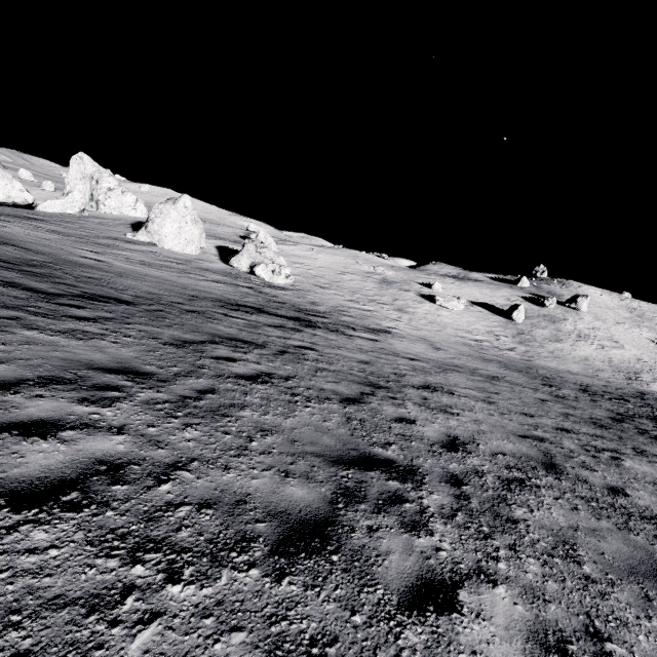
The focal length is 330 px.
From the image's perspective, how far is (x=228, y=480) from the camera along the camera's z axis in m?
3.45

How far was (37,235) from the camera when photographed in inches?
720

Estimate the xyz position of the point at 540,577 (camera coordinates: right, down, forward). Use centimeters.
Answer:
(217, 255, 337)

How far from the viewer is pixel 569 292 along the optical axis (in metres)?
65.6

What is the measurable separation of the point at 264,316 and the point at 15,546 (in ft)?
40.3

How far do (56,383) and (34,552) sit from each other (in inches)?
109

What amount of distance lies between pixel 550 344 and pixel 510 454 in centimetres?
3394

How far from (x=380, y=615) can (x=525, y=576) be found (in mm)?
1847

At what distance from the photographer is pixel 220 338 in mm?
8984

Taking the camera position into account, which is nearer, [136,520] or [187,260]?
[136,520]

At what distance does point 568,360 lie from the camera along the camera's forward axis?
99.6ft

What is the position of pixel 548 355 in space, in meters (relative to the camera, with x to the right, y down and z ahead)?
(20.60, 2.55, 30.73)

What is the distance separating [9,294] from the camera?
747 cm

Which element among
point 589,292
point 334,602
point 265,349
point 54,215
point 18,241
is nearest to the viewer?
point 334,602

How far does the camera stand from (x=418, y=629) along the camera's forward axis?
244 centimetres

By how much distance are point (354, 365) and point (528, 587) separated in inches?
290

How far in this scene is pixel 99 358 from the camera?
5461 mm

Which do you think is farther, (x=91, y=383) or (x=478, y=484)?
(x=478, y=484)

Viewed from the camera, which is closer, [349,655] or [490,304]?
[349,655]

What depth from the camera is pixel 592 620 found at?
3008mm

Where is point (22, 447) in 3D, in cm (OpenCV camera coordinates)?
(-285, 110, 306)

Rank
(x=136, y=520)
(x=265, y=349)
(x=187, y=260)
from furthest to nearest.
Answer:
(x=187, y=260), (x=265, y=349), (x=136, y=520)

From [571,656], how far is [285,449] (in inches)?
127
